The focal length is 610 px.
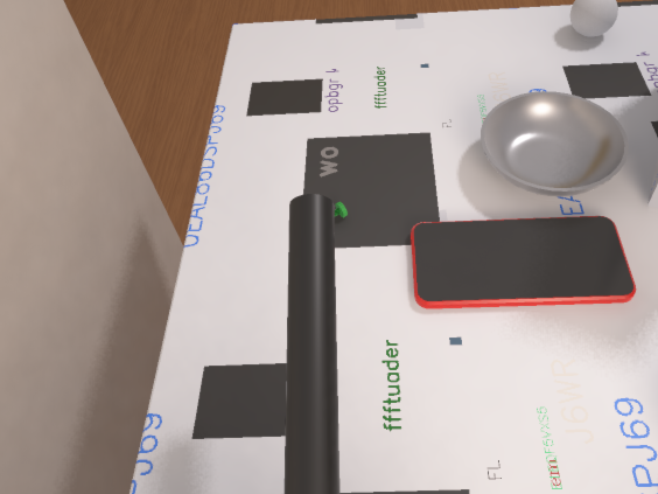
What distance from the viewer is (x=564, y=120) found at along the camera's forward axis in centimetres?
48.9

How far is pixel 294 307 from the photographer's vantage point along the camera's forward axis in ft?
0.875

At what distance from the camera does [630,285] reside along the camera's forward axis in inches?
15.58

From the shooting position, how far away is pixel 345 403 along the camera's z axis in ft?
1.241

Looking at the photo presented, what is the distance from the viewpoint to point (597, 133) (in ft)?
1.550

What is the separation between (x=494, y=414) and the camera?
0.364 meters

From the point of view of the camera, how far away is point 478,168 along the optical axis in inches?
19.03

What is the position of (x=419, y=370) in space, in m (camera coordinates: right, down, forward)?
(0.057, 0.078, 0.386)

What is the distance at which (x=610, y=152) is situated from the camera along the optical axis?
457 millimetres

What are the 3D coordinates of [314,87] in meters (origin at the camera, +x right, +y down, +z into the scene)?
(-0.014, -0.149, 0.566)

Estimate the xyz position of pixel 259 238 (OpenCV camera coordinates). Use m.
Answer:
(-0.052, -0.006, 0.464)

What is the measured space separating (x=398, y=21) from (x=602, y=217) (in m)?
0.308

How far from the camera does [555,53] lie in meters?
0.562
